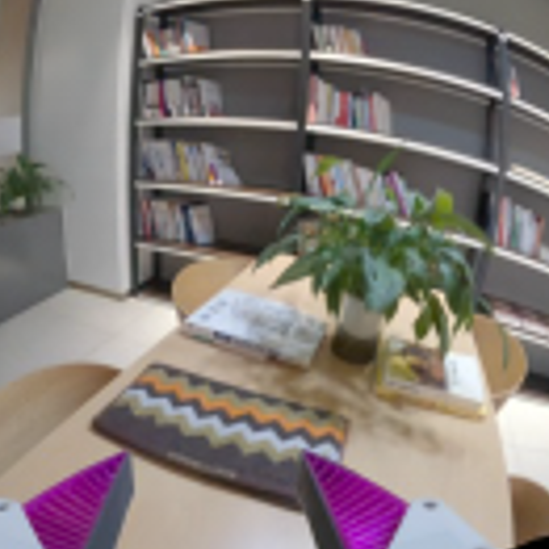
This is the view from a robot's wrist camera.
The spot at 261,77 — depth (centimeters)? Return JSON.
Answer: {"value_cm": 199.1}
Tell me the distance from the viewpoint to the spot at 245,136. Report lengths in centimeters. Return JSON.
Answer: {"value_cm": 216.0}
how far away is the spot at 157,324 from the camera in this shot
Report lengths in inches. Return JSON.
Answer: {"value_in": 83.8}
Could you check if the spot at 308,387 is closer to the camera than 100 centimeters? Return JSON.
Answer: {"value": true}
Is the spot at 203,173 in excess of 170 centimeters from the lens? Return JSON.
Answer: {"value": true}
